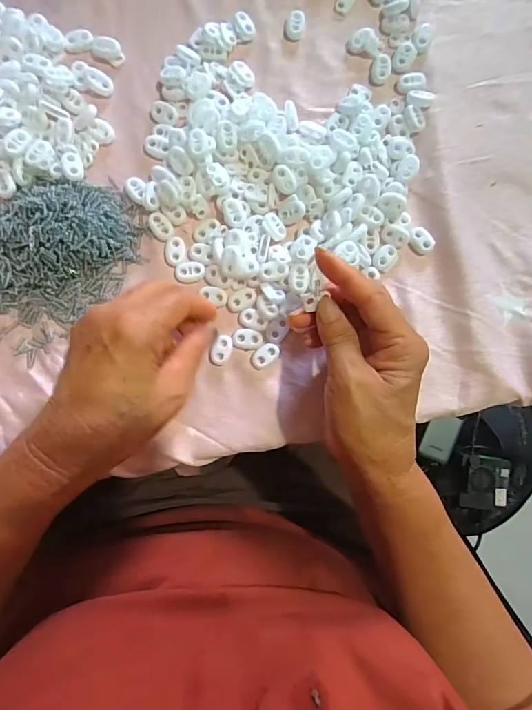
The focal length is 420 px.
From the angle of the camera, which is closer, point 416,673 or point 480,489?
point 416,673

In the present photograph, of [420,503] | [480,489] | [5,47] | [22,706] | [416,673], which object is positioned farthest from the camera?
[480,489]

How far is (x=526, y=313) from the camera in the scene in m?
0.33

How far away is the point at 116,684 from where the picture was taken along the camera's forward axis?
7.84 inches

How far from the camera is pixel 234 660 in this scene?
0.22 meters

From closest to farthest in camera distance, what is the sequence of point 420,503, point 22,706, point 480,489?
point 22,706 < point 420,503 < point 480,489

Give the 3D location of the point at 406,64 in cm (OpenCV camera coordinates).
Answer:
(11.4, -23.5, 33.9)

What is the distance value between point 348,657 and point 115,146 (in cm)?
37.7

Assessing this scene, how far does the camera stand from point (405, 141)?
1.089 feet

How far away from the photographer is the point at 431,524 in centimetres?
27.2

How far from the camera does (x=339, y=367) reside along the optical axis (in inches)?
10.03

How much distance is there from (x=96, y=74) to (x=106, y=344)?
0.23 meters

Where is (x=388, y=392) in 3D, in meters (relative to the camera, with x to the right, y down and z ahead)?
(0.072, 0.022, 0.248)

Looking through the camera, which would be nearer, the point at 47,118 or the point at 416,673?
the point at 416,673

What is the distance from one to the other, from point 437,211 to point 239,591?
31.2 centimetres

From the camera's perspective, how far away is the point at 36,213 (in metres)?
0.30

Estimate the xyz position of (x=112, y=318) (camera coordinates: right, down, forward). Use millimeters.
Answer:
(-87, -21, 239)

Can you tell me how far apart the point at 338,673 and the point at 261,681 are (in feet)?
0.13

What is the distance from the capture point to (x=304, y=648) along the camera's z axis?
0.738 ft

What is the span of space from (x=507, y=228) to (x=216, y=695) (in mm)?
368

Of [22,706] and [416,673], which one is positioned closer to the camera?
[22,706]

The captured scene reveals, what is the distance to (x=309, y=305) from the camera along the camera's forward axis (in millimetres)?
276

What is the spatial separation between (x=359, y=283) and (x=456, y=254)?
123 millimetres
